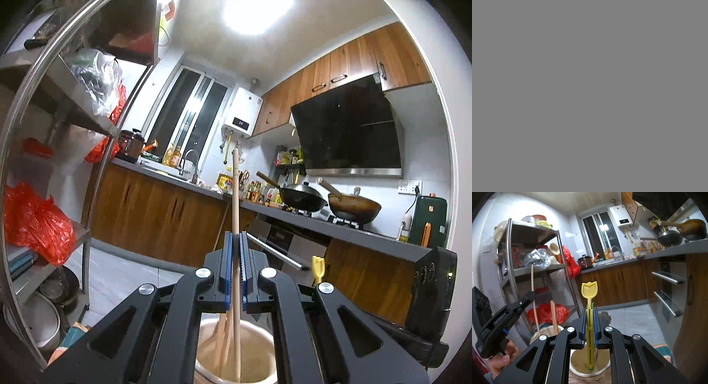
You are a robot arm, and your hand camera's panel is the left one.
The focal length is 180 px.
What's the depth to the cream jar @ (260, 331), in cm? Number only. 13.3
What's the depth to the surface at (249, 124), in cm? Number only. 200.9
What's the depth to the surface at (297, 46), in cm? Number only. 131.0
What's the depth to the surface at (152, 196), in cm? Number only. 132.8
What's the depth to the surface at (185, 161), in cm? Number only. 192.3
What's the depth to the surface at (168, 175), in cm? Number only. 173.0
